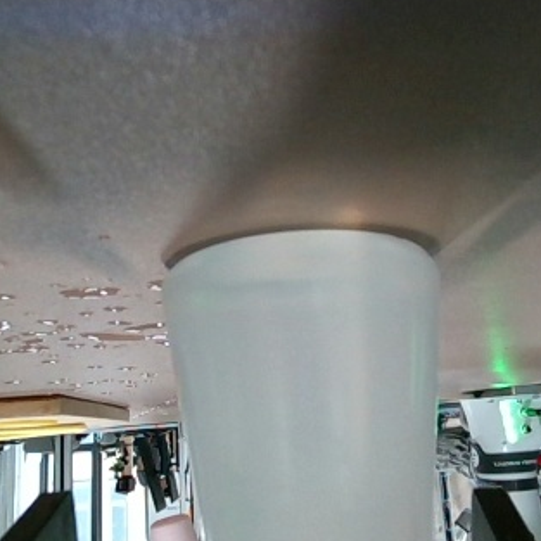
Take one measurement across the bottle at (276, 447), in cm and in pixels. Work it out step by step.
Actual size ≈ 5.7 cm
Edge pixels: (189, 447), (432, 447)
Apparent size = 432 − 189 = 243 px
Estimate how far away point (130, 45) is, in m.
0.073
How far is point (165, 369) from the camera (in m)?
0.417
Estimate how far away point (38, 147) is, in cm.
9.6
